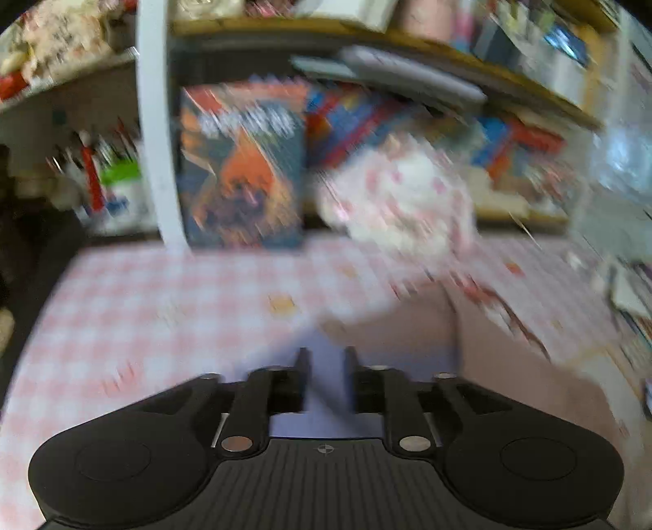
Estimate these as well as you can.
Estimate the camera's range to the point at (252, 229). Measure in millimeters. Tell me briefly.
Relative to the camera, the point at (252, 229) sits at a depth of 400mm.
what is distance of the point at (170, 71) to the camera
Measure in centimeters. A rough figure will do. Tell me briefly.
The estimated depth of the point at (170, 71) from the camera is 29cm.
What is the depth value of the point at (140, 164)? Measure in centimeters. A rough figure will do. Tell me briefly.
The range from the camera to the point at (140, 164) is 40cm.
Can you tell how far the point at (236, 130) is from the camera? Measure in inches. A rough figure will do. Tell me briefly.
The point at (236, 130) sits 13in from the camera.
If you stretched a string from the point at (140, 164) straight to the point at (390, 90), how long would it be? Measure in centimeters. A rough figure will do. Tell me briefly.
The distance separating the point at (140, 164) and the point at (390, 90) is roughly 41cm.
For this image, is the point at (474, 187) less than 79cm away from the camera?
Yes.
